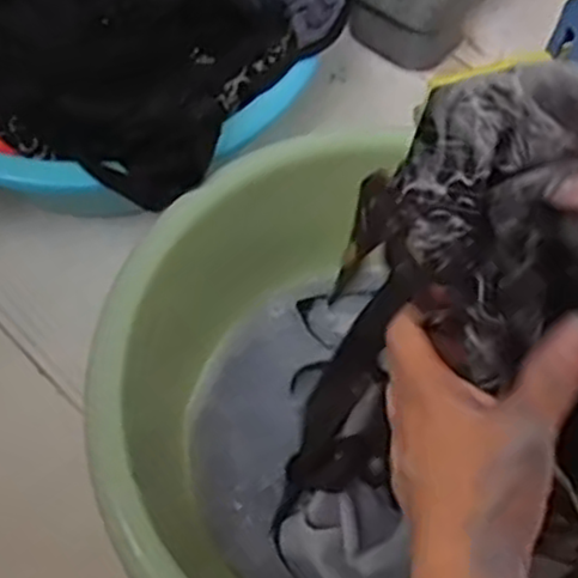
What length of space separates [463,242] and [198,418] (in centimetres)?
30.8

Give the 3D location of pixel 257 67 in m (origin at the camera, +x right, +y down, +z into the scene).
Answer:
(-0.024, -0.171, 0.647)

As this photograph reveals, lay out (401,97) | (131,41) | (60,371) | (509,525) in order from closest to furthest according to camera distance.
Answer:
1. (509,525)
2. (131,41)
3. (60,371)
4. (401,97)

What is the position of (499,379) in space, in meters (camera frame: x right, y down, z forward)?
(0.094, 0.041, 0.385)

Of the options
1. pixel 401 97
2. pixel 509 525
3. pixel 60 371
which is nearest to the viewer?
pixel 509 525

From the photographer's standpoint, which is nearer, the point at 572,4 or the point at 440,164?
the point at 440,164

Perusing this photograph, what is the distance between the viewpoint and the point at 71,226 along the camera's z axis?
30.85 inches

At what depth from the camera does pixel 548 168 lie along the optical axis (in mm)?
356

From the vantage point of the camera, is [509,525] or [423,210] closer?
[509,525]

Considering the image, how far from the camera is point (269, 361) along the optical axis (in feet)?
2.133

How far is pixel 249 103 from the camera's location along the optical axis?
0.635m

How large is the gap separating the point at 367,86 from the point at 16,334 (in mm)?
403

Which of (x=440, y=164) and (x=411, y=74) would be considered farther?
(x=411, y=74)

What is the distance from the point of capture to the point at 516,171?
0.354 meters

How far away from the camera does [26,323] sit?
0.683 metres

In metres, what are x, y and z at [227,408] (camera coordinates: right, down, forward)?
(-0.045, 0.088, 0.626)

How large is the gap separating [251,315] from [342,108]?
25.4cm

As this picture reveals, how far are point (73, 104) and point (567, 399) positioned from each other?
37.0 cm

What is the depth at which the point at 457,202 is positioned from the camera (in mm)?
364

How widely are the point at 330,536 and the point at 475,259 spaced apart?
27.3 centimetres

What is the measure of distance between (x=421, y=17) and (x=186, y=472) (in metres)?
0.441

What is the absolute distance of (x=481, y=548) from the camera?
0.328 metres

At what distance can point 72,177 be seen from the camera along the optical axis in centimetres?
59.6
